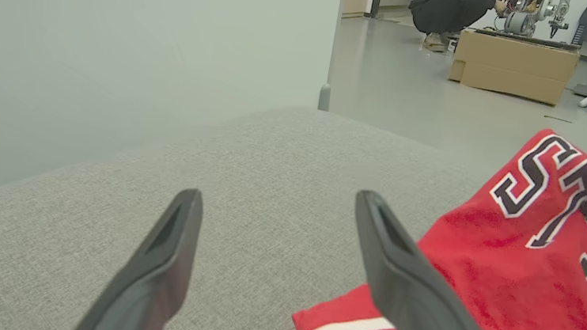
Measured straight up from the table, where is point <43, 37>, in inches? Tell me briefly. It's 2.4 in up.
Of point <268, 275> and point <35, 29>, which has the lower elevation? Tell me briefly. Point <268, 275> is lower.
